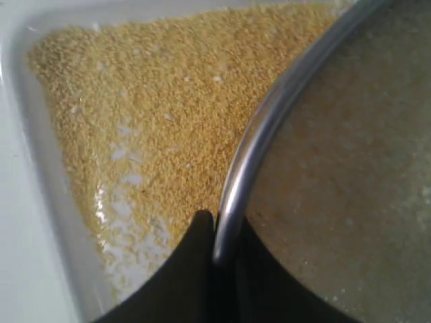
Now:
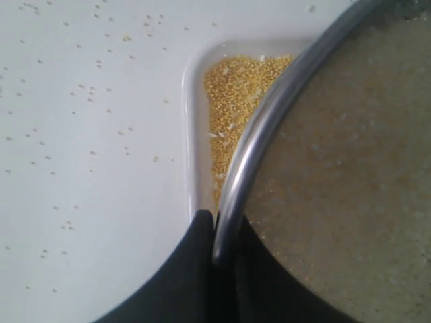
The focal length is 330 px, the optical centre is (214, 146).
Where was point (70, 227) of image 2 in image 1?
out of view
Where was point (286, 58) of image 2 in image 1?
[125, 25]
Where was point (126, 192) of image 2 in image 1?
out of view
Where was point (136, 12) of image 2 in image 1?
out of view
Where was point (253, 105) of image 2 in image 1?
[97, 82]
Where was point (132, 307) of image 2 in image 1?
on the gripper
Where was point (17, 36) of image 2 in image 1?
out of view
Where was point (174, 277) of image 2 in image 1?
on the gripper
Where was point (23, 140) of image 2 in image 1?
out of view
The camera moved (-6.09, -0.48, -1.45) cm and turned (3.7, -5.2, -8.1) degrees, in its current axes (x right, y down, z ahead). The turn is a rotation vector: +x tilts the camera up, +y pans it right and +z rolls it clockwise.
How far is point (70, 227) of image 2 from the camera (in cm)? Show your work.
Same point in image 1: out of view, so can't triangulate
Estimated depth ~ 19.2 cm
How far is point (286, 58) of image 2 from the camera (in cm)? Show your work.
Same point in image 1: (125, 25)
Lens distortion: small
With the camera's turn undone = (125, 25) rotated by (-3.7, 5.2, 8.1) degrees = (174, 42)
Parallax in x = 174 - 286 = -112 px
Pixels from centre = 174 - 214 = -40 px
Depth = (focal length * move right - pixels from centre * move ahead) / parallax = (330 * (-6.09) - (-40) * (-1.45)) / (-112) = (-2009.7 - 58) / (-112) = -2067.7 / (-112) = 18.5 cm
